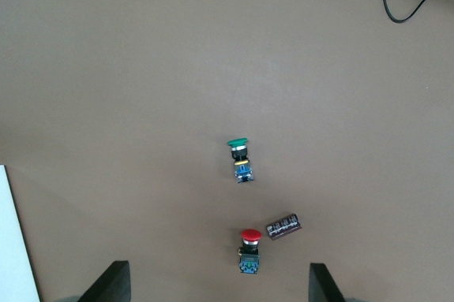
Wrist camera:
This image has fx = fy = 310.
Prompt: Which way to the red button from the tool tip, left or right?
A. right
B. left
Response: A. right

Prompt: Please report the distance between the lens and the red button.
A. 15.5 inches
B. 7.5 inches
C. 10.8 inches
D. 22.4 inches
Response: D. 22.4 inches

